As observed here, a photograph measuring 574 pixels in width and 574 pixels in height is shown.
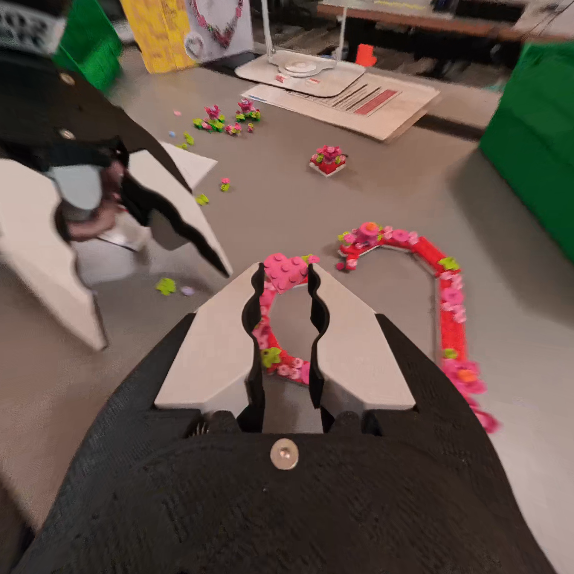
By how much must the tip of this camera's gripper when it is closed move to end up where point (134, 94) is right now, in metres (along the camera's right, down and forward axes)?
(-0.287, -0.351, 0.301)

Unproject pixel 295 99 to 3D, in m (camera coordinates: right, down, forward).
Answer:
(0.015, -0.332, 0.425)

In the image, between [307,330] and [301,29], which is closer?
[307,330]

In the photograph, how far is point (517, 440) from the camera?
0.15m

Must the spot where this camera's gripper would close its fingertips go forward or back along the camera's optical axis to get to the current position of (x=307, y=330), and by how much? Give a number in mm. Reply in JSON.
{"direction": "forward", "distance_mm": 46}

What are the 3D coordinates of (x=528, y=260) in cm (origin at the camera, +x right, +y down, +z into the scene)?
(22.9, -2.5, 22.8)

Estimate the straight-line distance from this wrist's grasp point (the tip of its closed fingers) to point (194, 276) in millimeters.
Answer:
119

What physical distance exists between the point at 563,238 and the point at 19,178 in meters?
0.41

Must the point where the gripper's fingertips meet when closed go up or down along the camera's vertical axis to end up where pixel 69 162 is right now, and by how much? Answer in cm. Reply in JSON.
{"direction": "up", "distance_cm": 6.2}

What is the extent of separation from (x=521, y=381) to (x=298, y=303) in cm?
17.1

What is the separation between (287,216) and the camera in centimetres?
27.1

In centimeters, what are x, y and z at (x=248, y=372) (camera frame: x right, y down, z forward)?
(-1.1, 2.5, 7.2)

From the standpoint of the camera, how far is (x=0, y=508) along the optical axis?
147mm

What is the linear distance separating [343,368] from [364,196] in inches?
10.25

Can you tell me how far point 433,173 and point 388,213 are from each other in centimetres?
10.2

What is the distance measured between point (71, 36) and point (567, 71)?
76.1 cm

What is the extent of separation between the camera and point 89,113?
14.6cm

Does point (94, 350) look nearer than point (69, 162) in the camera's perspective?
No

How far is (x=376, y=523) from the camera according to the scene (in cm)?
4.1

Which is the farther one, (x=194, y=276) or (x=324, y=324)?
(x=194, y=276)

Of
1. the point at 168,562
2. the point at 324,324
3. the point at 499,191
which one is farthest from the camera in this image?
the point at 499,191

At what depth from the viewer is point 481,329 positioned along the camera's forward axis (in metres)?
0.19

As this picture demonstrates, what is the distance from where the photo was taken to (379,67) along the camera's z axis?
260.1cm

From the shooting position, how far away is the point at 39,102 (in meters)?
0.13

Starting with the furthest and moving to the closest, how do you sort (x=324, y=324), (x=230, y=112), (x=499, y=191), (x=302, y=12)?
(x=302, y=12) → (x=230, y=112) → (x=499, y=191) → (x=324, y=324)

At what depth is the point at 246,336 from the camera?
0.276ft

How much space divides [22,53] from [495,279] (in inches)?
14.31
